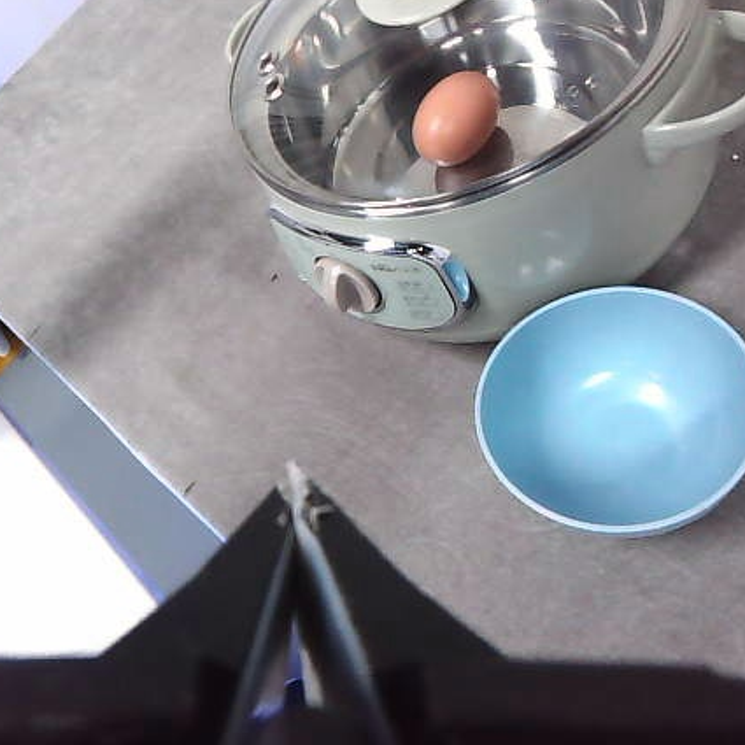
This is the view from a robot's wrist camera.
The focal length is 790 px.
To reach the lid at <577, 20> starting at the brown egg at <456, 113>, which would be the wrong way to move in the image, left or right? left
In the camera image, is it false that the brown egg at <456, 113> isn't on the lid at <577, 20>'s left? yes
